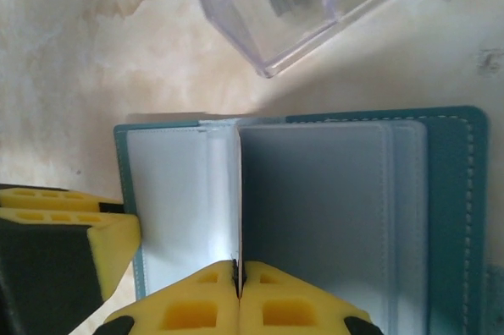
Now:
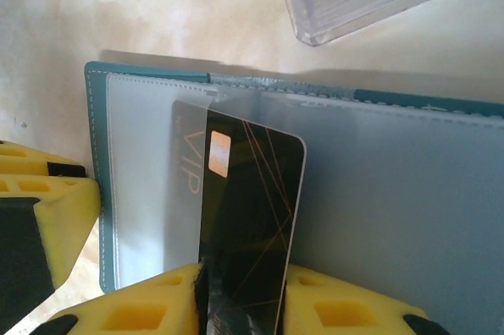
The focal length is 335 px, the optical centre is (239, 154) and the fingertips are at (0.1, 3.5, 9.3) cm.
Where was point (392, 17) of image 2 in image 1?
[314, 50]
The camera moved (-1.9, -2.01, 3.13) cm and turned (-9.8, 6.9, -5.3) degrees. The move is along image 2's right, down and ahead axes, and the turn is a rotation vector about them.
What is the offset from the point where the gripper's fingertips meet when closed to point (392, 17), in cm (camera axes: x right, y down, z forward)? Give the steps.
Same point in image 1: (314, 50)
Lens distortion: small
Without the rotation = (314, 50) rotated by (9.8, -6.9, 5.3) degrees = (289, -8)
Disparity in x = 289 - 392 = -103 px
Pixels from centre = 289 - 239 = 50 px
Depth = (focal length · move right - pixels from centre · move ahead) / disparity = (335 · (-1.9) - 50 · 3.13) / (-103) = (-636.5 - 156.5) / (-103) = -793 / (-103) = 7.7 cm
Right of the camera = (x - centre x) · depth / focal length = (392 - 239) · 7.7 / 335 = 3.5 cm
Down from the camera = (y - centre y) · depth / focal length = (17 - 154) · 7.7 / 335 = -3.1 cm
Offset = (right, down, depth) - fingertips = (3.5, -3.1, 7.7) - (0.1, 3.5, 9.3) = (3.4, -6.6, -1.6) cm
Is that point where the fingertips would close? no
